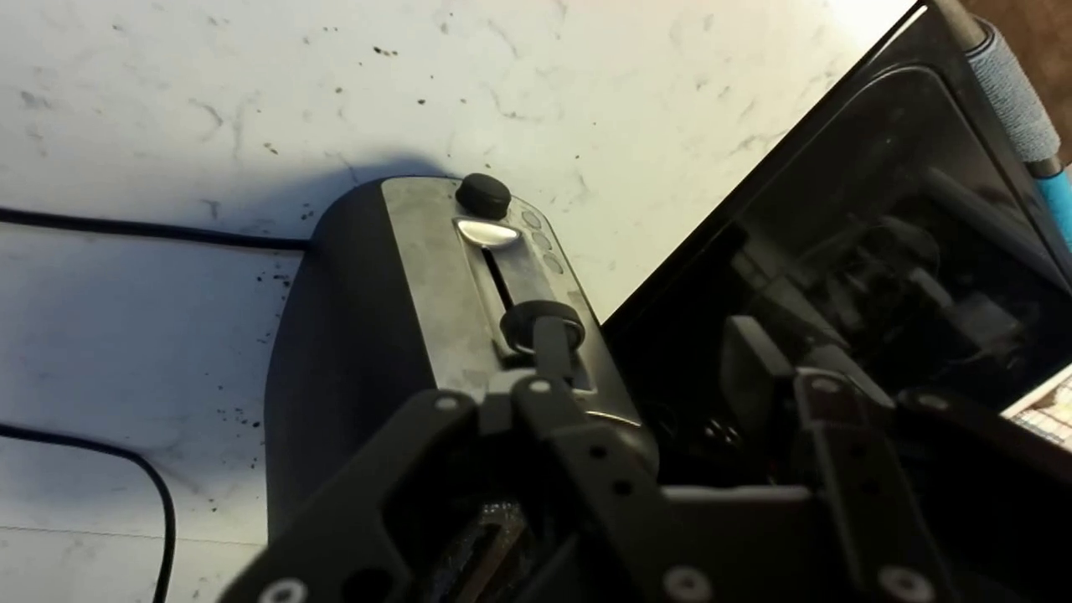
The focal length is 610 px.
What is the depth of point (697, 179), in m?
0.420
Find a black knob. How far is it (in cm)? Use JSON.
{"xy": [481, 195], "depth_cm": 31.6}
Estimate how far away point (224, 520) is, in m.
0.508
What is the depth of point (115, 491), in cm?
44.6
